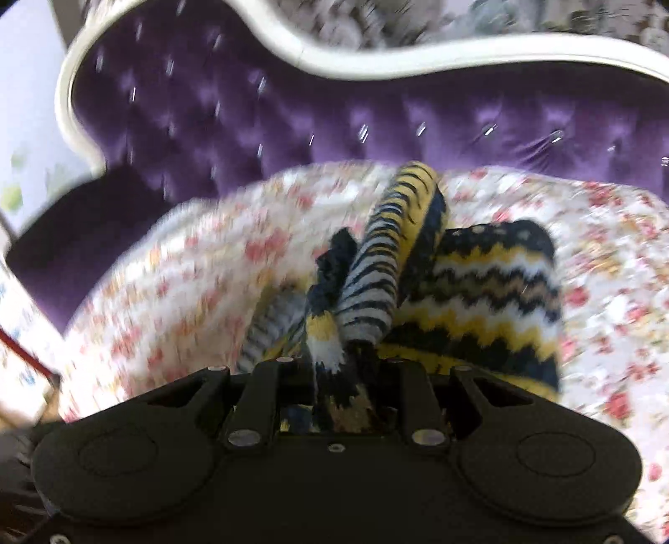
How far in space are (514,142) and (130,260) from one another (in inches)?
22.68

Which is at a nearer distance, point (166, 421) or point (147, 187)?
point (166, 421)

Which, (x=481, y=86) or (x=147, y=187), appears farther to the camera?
(x=147, y=187)

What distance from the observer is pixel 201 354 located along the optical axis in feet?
0.82

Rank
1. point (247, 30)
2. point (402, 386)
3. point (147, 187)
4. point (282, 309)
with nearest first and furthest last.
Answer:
point (402, 386), point (282, 309), point (247, 30), point (147, 187)

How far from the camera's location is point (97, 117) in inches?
15.71

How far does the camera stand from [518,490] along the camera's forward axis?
3.7 centimetres

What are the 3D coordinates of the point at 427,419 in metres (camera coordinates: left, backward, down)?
(-0.020, -0.062, 0.032)

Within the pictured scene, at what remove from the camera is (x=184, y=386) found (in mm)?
76

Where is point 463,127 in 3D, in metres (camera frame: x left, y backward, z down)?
(-0.161, -0.349, -0.191)

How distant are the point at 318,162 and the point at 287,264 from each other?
0.24 meters

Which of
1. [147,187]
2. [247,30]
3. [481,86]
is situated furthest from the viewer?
[147,187]

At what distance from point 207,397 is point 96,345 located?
369 millimetres

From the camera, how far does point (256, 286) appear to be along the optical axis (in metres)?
0.29

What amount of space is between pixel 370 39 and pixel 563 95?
28.5 cm

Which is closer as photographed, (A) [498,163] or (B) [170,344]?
(B) [170,344]

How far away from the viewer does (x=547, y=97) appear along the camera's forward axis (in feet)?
0.88

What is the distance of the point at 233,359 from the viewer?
0.802 ft

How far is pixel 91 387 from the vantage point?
0.27 m

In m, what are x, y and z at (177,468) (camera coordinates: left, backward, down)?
(0.029, -0.043, 0.035)

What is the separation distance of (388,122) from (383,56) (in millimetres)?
103

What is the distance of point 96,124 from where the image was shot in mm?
405

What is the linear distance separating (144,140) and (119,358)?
40.0 cm
